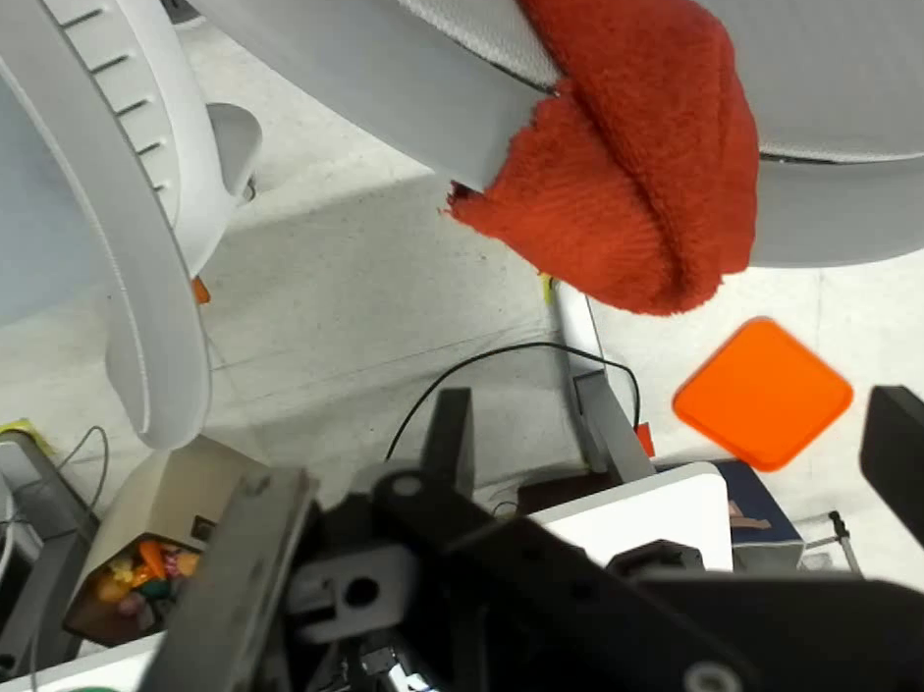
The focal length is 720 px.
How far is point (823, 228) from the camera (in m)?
0.311
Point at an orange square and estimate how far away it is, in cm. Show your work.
Location: (763, 393)
Opposite edges: (716, 445), (811, 350)
Size in the image = sqrt((811 - 716)^2 + (445 - 350)^2) = 134 px
True size: about 30.2 cm
Depth = focal length * true size / size in the image = 720 * 30.2 / 134 = 162.3 cm
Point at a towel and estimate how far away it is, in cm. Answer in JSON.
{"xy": [643, 141], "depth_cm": 26.0}
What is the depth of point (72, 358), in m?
1.245
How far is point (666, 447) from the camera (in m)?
1.653
